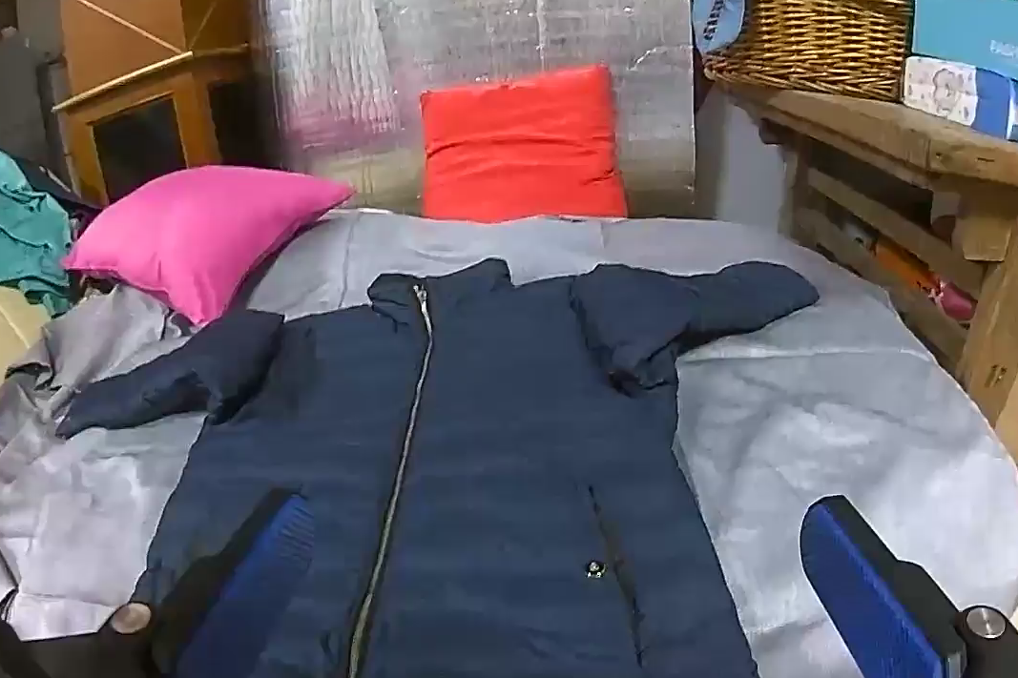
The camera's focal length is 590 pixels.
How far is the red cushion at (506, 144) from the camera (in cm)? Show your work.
Physical size ≈ 39.7 cm
Edge pixels: (426, 148), (615, 140)
Size in the image = √((615 − 426)² + (148 − 140)²) = 189 px
Distance = focal length × physical size ÷ size in the image = 590 × 39.7 ÷ 189 = 123.9 cm
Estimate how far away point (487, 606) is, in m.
0.345
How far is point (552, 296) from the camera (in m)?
0.706
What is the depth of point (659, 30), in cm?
113.4
